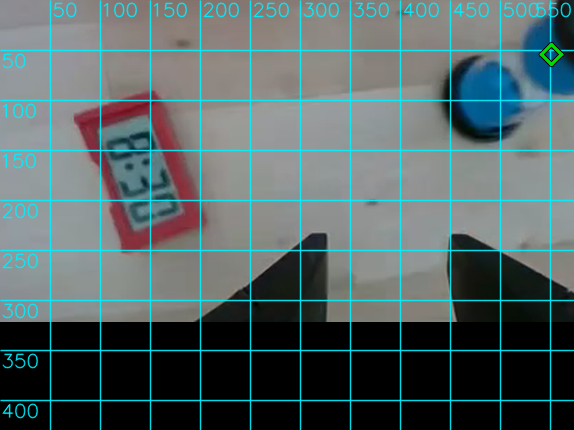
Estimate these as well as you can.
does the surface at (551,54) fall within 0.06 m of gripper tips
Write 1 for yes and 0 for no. 0
